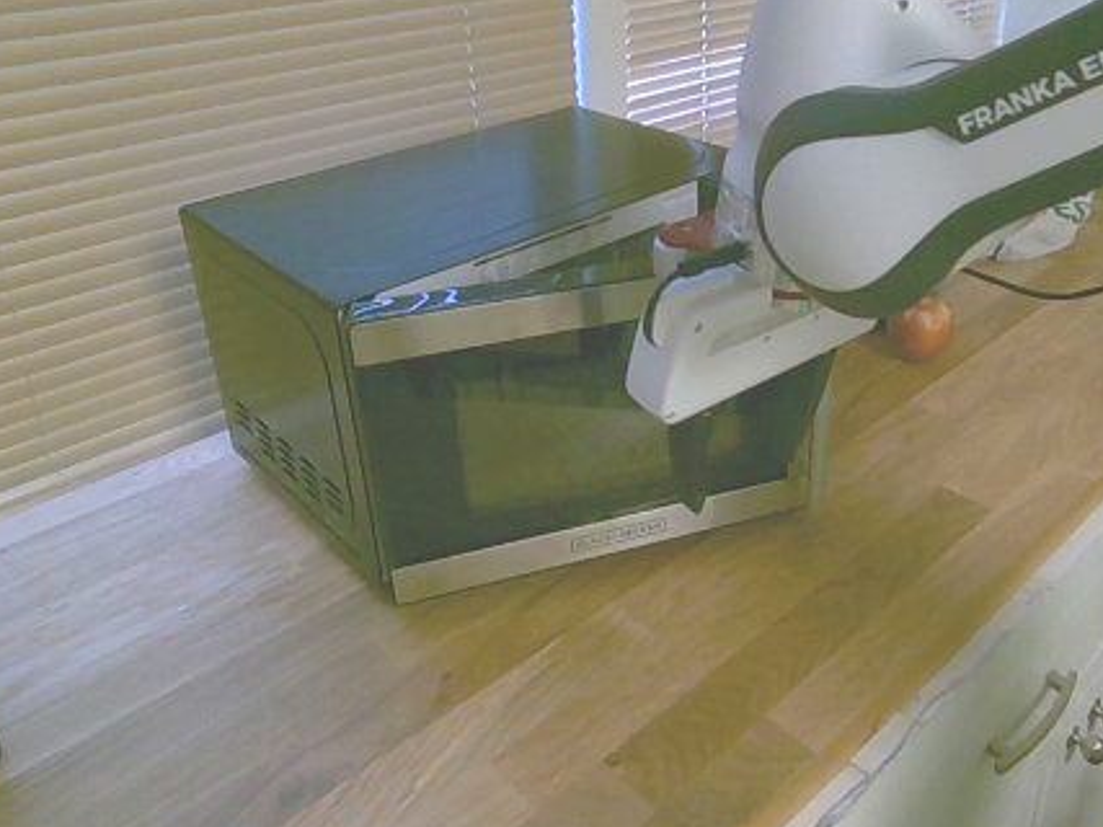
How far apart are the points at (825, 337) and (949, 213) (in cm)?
25.8
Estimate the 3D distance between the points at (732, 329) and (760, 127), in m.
0.12
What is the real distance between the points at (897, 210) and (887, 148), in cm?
2.4
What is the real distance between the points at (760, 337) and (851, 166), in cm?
20.5
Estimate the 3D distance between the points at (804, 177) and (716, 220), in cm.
16.7
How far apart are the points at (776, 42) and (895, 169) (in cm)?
13.9
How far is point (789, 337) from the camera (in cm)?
61.8
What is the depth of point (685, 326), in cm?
54.6
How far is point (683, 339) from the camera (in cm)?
54.9
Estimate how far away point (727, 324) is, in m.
0.57
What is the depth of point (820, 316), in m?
0.63
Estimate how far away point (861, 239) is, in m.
0.41
